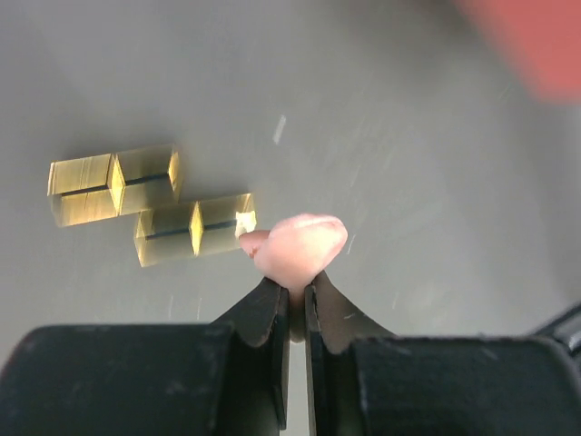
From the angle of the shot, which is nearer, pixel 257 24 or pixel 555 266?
pixel 257 24

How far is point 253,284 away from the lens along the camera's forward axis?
0.917ft

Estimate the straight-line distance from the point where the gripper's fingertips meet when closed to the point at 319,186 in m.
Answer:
0.13

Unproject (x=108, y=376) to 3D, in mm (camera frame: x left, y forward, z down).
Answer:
(17, 31, 14)

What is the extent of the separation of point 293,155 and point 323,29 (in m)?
0.09

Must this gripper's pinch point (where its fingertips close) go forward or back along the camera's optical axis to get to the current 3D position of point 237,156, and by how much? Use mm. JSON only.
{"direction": "forward", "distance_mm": 100}

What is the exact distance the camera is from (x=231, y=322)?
3.15 inches

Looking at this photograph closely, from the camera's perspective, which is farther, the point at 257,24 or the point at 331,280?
the point at 331,280

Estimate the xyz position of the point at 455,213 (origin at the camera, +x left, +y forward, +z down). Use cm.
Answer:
(-13.6, 30.0, -0.4)

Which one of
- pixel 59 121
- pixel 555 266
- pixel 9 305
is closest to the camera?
pixel 59 121

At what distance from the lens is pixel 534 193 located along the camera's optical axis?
311 millimetres

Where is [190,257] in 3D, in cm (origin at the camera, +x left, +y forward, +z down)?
(7.8, 26.2, 2.9)

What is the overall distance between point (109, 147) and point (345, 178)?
16.5 centimetres

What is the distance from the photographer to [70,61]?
0.21 m

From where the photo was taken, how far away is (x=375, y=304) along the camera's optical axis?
30.9 centimetres

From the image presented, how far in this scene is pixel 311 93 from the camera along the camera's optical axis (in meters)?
0.25

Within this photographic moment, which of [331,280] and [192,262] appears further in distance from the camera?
[331,280]

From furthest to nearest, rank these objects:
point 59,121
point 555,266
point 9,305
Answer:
point 555,266 → point 9,305 → point 59,121

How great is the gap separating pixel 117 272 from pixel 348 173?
0.18 m

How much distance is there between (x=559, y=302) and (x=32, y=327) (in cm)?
47.1

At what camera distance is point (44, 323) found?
0.832 ft

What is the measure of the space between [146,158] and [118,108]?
0.04 m

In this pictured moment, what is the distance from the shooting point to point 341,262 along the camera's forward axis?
11.42 inches

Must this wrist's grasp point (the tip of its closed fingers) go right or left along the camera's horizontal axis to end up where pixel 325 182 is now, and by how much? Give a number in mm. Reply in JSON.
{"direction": "right", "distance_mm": 22}

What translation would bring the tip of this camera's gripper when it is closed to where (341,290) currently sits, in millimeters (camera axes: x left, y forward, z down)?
(-38, 149, 41)

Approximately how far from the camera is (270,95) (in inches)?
9.54

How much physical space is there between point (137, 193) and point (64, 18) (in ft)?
0.36
